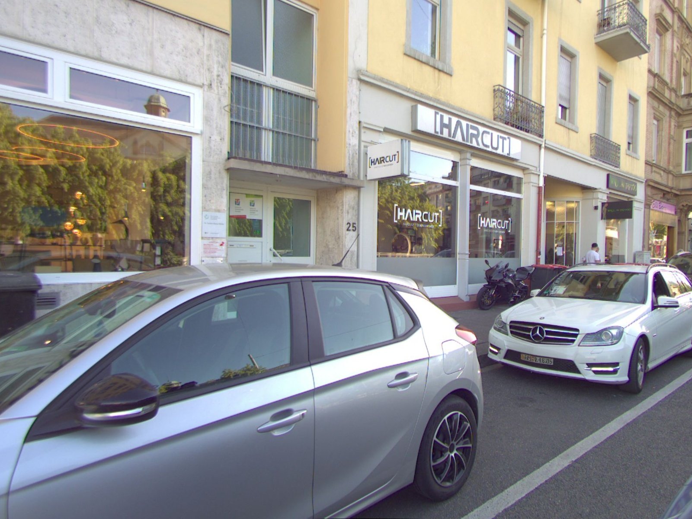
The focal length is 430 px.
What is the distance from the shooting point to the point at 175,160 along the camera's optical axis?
23.7 feet

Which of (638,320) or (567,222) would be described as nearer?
(638,320)

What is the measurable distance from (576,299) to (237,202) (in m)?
5.42

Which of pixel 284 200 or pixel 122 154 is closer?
pixel 284 200

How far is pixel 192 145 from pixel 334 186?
2735 millimetres

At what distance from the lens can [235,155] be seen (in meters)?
7.30

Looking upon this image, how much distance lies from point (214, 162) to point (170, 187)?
1.72 m

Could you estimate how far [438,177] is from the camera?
9.55 meters

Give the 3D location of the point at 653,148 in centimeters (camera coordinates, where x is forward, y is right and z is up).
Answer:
(1799, 1340, 466)

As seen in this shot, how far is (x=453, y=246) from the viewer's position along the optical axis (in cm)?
1026

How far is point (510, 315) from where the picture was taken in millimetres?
5471

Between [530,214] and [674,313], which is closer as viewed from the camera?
[674,313]

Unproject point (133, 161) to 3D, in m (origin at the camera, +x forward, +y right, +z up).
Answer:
(9.59, -4.63, 2.05)

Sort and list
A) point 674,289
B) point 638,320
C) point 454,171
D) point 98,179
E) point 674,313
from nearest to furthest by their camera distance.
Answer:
point 638,320
point 674,313
point 674,289
point 454,171
point 98,179

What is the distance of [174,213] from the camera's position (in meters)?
7.27

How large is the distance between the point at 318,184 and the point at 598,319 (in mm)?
5032

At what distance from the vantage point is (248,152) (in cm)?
743

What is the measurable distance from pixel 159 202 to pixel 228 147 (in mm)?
2365

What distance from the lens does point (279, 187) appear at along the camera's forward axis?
7.86 m

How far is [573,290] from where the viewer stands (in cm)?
637

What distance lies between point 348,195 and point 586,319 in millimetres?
4378

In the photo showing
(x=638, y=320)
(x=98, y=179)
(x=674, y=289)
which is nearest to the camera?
(x=638, y=320)

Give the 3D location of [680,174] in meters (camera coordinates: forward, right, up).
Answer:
(20.31, 16.47, 4.05)
